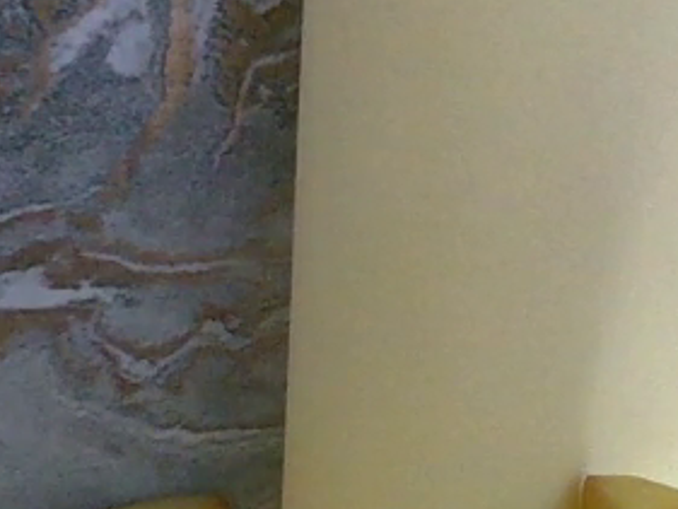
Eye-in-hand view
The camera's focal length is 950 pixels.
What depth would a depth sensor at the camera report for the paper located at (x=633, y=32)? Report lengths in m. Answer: around 0.085 m
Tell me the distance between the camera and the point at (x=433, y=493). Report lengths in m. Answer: around 0.090 m
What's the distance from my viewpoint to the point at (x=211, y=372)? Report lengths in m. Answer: around 0.089 m
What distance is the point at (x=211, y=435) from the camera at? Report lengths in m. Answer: around 0.091 m
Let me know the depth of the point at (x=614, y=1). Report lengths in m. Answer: around 0.082 m
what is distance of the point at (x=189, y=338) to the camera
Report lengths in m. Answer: around 0.087 m
